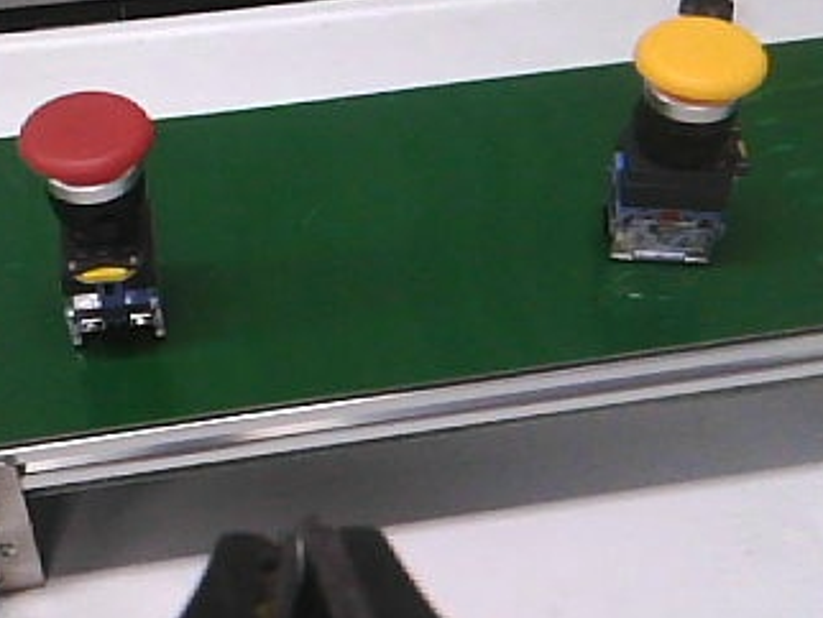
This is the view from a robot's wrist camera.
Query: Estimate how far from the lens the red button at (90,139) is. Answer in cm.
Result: about 34.5 cm
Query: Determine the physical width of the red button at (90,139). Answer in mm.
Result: about 36 mm
